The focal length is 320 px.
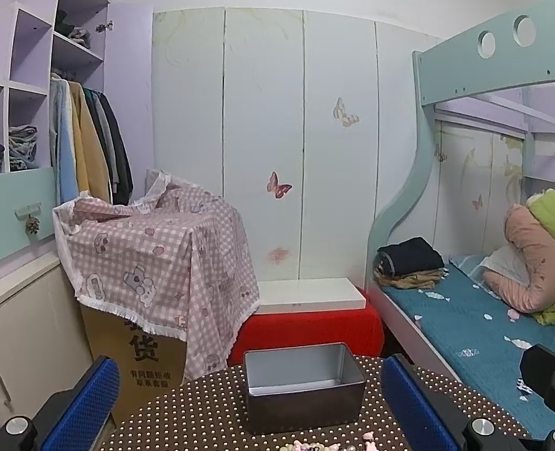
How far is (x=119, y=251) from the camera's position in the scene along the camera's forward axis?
87.7 centimetres

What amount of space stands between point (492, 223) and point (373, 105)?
1.07 m

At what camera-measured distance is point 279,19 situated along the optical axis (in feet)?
4.87

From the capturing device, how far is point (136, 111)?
1432 mm

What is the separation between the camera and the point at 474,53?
40.84 inches

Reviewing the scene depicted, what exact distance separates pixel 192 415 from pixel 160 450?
0.07 meters

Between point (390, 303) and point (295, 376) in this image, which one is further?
point (390, 303)

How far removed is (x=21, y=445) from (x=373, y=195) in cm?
177.1

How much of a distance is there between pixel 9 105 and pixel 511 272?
2279mm

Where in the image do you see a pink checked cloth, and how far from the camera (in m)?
[157,257], 0.870 m

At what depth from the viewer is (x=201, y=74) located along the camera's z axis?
1.50m

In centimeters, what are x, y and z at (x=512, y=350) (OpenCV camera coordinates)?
(88.7, 41.9, 90.9)

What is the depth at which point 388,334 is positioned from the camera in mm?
1598

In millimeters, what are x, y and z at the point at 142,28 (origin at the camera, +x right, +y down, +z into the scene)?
(-657, -1039, 1349)

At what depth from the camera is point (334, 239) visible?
1738 millimetres

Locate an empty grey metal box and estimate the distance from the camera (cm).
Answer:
(304, 394), 33.2 cm

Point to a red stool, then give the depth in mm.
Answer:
(304, 331), 1416 mm

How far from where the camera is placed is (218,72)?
151.2 cm

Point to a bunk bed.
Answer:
(515, 331)

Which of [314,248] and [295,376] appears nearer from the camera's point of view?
[295,376]

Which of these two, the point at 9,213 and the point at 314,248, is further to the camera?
the point at 314,248
